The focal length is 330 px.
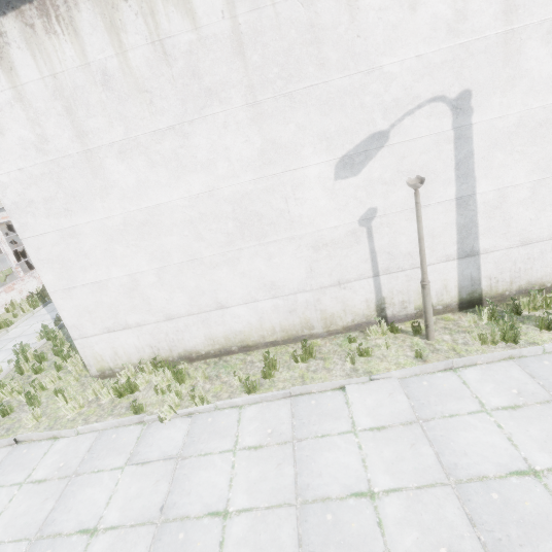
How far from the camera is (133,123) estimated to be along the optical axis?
6.23 m

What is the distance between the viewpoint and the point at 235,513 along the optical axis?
4597 mm

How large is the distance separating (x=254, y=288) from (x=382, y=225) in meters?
3.09

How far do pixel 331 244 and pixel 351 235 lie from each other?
18.5 inches

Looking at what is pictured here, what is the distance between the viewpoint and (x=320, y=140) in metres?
6.35

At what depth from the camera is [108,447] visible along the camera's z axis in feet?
20.5

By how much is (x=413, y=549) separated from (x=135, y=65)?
327 inches

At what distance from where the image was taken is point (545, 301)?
22.9 ft

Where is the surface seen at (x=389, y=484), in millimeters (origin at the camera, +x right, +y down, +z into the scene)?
(1501, 2761, 4507)

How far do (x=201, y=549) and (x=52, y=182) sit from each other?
22.9 ft

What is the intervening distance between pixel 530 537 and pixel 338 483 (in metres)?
2.10

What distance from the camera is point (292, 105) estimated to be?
6124 mm

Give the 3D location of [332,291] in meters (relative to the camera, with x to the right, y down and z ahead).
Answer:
(1.26, 0.35, 7.55)

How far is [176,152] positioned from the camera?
6432mm

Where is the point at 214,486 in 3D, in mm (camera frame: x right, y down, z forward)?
(-935, 3173, 5031)

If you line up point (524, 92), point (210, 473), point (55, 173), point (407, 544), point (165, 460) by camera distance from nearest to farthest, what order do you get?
point (407, 544) → point (210, 473) → point (165, 460) → point (524, 92) → point (55, 173)

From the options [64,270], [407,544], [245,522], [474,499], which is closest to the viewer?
[407,544]

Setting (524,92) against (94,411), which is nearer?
(524,92)

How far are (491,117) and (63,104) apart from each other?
26.6 feet

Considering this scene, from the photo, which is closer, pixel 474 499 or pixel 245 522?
pixel 474 499

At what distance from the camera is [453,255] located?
7219mm

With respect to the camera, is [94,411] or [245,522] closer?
[245,522]

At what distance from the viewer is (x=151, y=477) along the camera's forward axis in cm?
537
